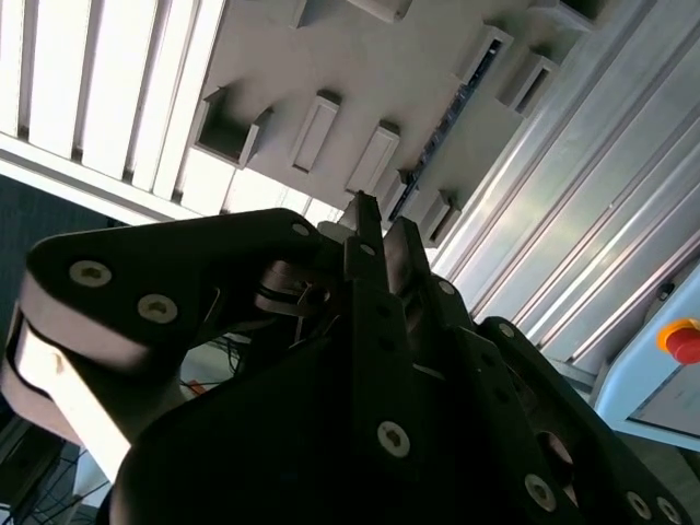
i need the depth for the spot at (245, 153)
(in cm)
Somewhere near 28.1cm.
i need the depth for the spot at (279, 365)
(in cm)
Looks like 7.9cm.
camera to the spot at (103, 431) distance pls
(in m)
Estimated at 0.067m.
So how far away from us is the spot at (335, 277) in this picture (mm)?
Approximately 115mm.
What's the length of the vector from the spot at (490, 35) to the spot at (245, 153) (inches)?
~6.5in
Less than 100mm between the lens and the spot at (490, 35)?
No.
